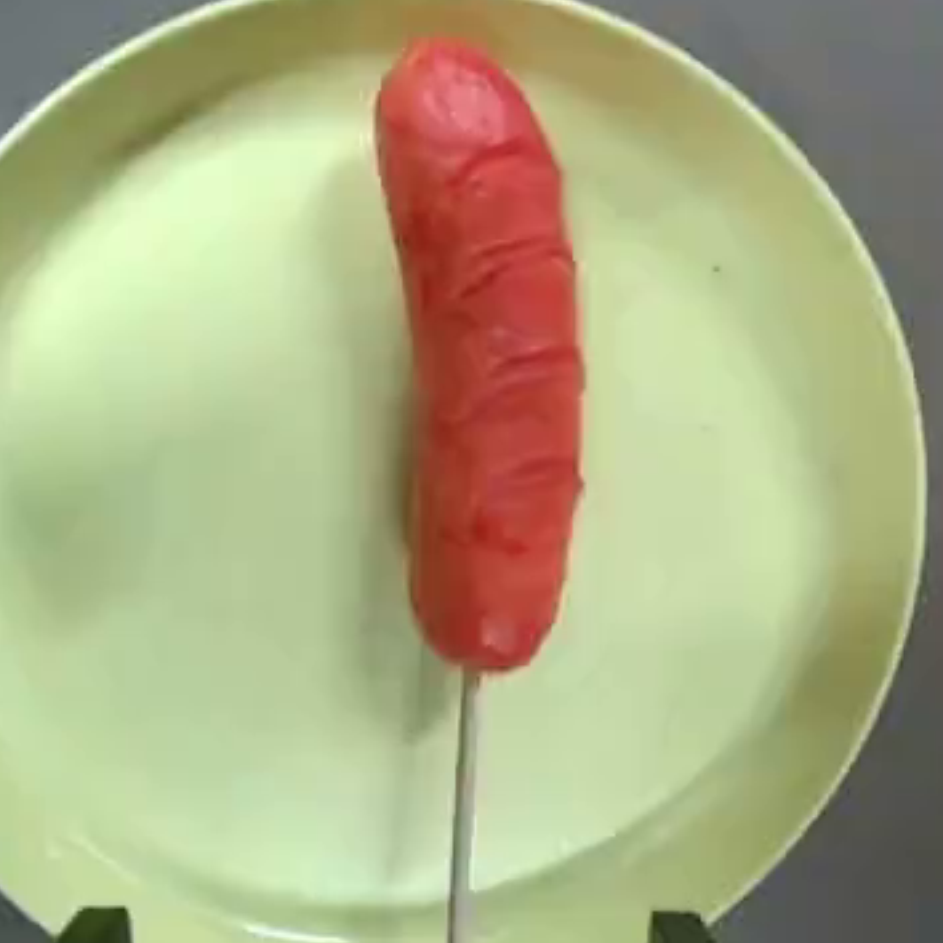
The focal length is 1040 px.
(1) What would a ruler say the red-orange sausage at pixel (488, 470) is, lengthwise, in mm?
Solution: ~96 millimeters
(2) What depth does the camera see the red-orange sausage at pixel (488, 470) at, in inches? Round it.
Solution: ~6 inches
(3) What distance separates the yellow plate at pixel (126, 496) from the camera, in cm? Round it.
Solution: ~18 centimeters
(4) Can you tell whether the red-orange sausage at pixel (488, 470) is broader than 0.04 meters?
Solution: No
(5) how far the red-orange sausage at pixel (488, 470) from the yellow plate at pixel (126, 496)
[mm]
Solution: ~65 millimeters
